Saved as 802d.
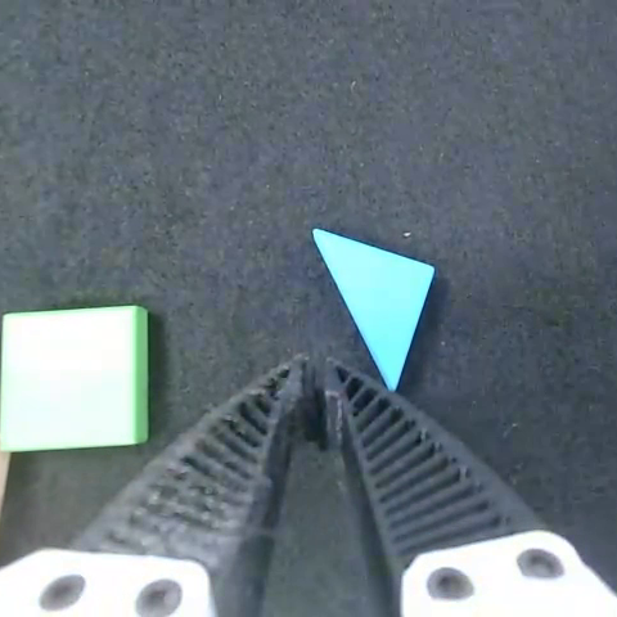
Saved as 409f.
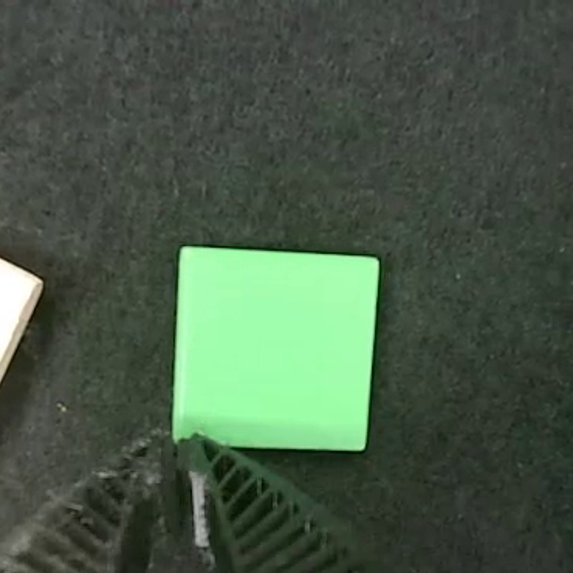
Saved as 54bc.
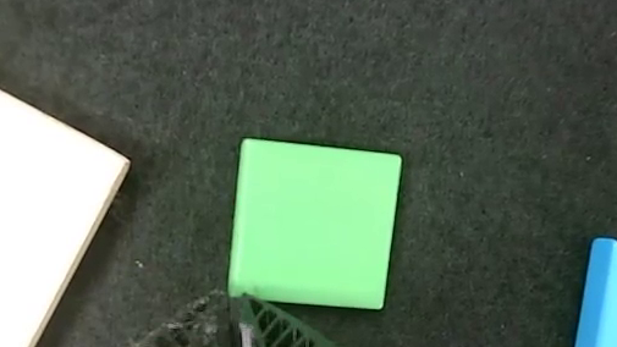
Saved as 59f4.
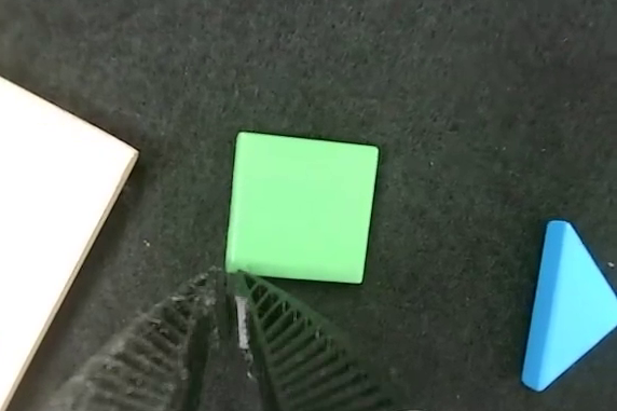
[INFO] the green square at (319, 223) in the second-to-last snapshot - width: 3.7 centimeters
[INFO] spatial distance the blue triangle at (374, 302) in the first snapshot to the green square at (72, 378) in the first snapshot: 8.0 centimeters
